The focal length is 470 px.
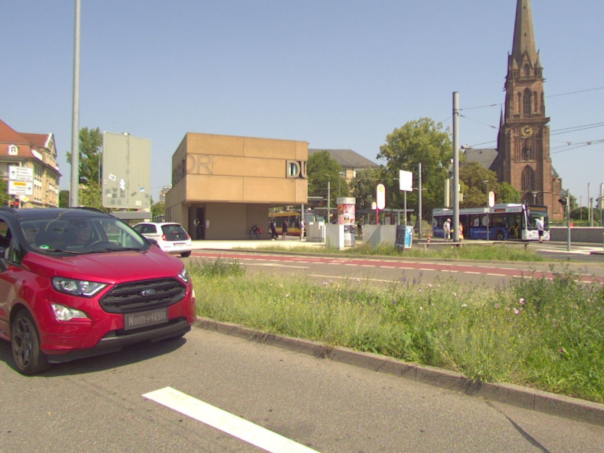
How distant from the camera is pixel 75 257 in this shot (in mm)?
5009

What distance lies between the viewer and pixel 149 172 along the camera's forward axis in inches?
443

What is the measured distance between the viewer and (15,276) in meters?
4.90

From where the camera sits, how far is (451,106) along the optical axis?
2054 cm

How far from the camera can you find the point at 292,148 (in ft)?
118

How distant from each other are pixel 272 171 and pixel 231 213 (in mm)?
5216

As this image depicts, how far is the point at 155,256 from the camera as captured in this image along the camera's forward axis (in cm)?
560

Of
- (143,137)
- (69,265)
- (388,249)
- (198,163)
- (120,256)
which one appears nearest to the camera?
(69,265)

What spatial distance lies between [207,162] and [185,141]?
2.16 m

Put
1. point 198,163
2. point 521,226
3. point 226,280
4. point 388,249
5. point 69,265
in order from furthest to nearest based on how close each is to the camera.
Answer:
point 521,226 → point 198,163 → point 388,249 → point 226,280 → point 69,265

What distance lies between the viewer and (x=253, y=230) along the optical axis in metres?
38.5

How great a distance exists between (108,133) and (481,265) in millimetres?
12007

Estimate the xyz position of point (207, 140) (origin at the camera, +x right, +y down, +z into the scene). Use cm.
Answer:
(-677, -600, 3387)

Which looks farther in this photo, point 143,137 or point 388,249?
point 388,249

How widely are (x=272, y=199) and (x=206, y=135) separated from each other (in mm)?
6580

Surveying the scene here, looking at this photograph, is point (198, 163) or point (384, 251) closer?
point (384, 251)

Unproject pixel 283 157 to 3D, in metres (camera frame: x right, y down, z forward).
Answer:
(-1.39, -5.09, 35.83)

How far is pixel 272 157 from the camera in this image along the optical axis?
3554cm

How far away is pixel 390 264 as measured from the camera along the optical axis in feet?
54.0

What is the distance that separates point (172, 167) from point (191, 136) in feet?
36.9

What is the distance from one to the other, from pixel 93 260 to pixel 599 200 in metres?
30.4

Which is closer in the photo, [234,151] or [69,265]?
[69,265]

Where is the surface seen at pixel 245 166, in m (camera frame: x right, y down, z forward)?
(-4.16, -4.32, 34.85)
